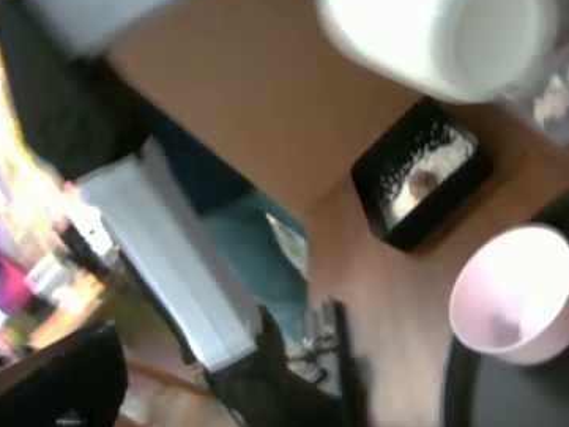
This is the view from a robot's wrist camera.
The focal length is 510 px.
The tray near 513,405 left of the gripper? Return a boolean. False
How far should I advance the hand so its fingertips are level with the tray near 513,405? The tray near 513,405 lies ahead of the gripper tips, along the gripper axis, by 21.7 cm.
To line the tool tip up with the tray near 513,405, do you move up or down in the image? As shown by the wrist cam, the gripper reaches the tray near 513,405 in aim by moving down.
